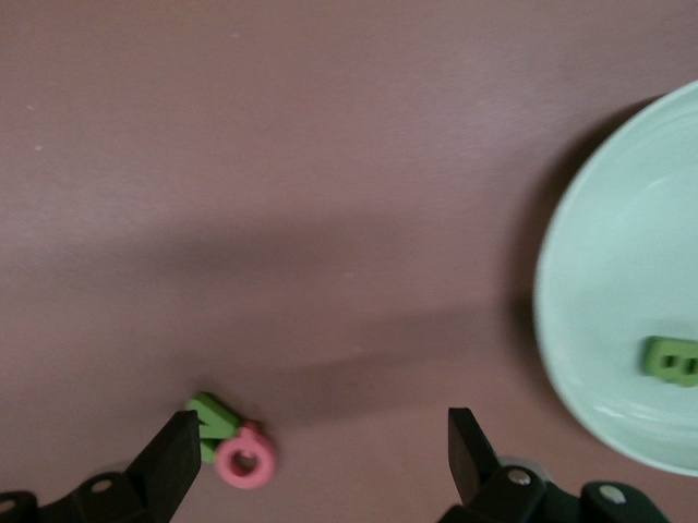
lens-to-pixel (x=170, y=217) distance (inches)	8.8
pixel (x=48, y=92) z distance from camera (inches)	8.5
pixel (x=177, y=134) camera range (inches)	8.5
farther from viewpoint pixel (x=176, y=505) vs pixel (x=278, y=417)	pixel (x=278, y=417)
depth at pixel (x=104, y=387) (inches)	9.5
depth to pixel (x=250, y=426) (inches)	9.4
